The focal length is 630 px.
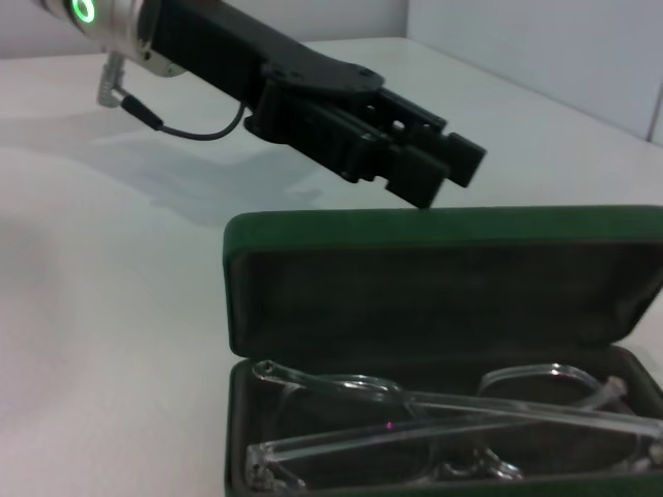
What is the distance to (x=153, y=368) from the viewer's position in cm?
26.5

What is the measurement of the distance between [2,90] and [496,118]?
435 mm

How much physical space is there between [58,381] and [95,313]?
4.6 centimetres

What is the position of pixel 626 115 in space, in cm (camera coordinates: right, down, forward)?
(24.6, -11.5, 54.1)

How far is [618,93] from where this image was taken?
1.781 feet

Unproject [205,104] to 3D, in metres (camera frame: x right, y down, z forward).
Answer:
(-0.118, -0.130, 0.560)

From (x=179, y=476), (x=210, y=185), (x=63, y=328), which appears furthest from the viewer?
(x=210, y=185)

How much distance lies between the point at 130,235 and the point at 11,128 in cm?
20.2

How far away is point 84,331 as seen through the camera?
28.2 centimetres

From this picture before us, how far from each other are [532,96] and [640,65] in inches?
4.52

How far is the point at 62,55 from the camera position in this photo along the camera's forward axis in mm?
682

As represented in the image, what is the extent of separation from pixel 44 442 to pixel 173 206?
187mm

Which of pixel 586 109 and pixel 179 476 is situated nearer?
pixel 179 476

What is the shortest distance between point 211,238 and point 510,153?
253 millimetres

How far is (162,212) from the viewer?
382 mm

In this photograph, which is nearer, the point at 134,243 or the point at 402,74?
the point at 134,243

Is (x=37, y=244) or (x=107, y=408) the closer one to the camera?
(x=107, y=408)

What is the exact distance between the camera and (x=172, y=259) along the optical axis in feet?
1.11

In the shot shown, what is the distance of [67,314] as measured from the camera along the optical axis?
0.29 metres

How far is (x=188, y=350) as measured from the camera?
275 mm

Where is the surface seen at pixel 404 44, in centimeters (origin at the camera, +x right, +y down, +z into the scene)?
(8.0, -24.9, 76.1)

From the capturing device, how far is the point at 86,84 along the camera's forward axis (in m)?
0.58

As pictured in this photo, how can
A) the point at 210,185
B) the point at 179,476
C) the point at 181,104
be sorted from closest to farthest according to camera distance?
the point at 179,476 < the point at 210,185 < the point at 181,104
